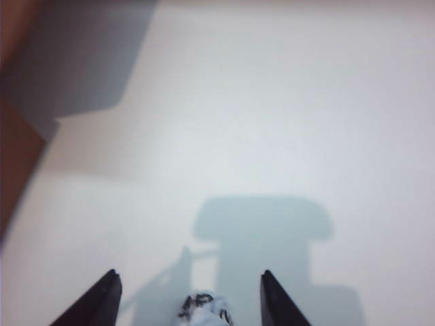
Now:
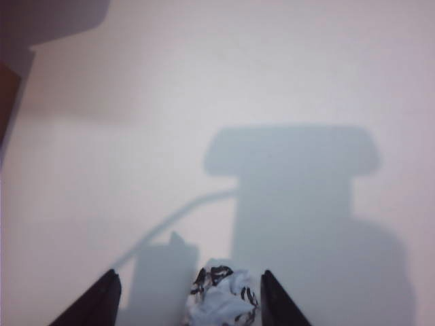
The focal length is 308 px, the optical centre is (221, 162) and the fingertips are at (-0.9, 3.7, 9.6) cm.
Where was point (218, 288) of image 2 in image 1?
[202, 309]
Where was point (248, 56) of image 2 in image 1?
[232, 136]
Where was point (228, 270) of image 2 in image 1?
[210, 297]
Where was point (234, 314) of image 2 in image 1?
out of view
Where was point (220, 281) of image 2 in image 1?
[203, 305]
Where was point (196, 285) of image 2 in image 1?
[183, 310]
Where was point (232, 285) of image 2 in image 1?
[213, 308]
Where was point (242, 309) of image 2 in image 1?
[220, 325]
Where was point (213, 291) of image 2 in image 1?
[198, 311]
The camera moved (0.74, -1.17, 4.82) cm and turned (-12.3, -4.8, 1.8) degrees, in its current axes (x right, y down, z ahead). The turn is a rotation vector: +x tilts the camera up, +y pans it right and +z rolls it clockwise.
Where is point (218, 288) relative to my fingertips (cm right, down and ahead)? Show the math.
In image 1: (202, 309)
Lens distortion: small
Without the rotation = (202, 309) rotated by (12.3, 4.8, -1.8) degrees = (232, 234)
Shift in y = 234 - 288 = -54 px
Pixels from centre = 234 - 162 = 72 px
Depth = (focal length · move down - pixels from centre · move ahead) / shift = (308 · (-1.17) - 72 · 4.82) / (-54) = (-360.36 - 347.04) / (-54) = -707.4 / (-54) = 13.1 cm
Right of the camera = (x - centre x) · depth / focal length = (218 - 221) · 13.1 / 308 = -0.1 cm
Down from the camera = (y - centre y) · depth / focal length = (288 - 162) · 13.1 / 308 = 5.4 cm
Offset = (right, down, depth) - fingertips = (-0.1, 5.4, 13.1) - (-0.9, 3.7, 9.6) = (0.8, 1.7, 3.5) cm
Between the fingers? no
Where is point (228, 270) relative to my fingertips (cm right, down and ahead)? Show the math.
In image 1: (210, 297)
Lens distortion: small
Without the rotation = (210, 297) rotated by (12.3, 4.8, -1.8) degrees = (239, 224)
Shift in y = 224 - 270 = -46 px
Pixels from centre = 224 - 162 = 62 px
Depth = (focal length · move down - pixels from centre · move ahead) / shift = (308 · (-1.17) - 62 · 4.82) / (-46) = (-360.36 - 298.84) / (-46) = -659.2 / (-46) = 14.3 cm
Right of the camera = (x - centre x) · depth / focal length = (228 - 221) · 14.3 / 308 = 0.3 cm
Down from the camera = (y - centre y) · depth / focal length = (270 - 162) · 14.3 / 308 = 5.0 cm
Offset = (right, down, depth) - fingertips = (0.3, 5.0, 14.3) - (-0.9, 3.7, 9.6) = (1.2, 1.3, 4.7) cm
Between the fingers? no
